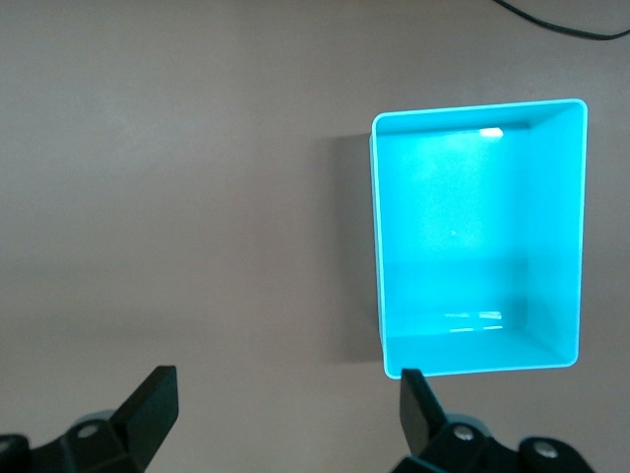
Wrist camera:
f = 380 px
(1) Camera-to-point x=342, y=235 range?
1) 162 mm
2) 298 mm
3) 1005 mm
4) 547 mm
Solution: 4)
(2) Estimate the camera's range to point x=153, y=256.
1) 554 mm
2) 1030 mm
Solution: 1)
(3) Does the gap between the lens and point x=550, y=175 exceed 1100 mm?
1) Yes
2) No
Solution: 2)
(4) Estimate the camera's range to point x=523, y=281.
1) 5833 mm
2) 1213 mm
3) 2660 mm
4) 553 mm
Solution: 4)
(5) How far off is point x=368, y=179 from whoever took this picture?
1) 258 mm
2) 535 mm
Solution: 2)
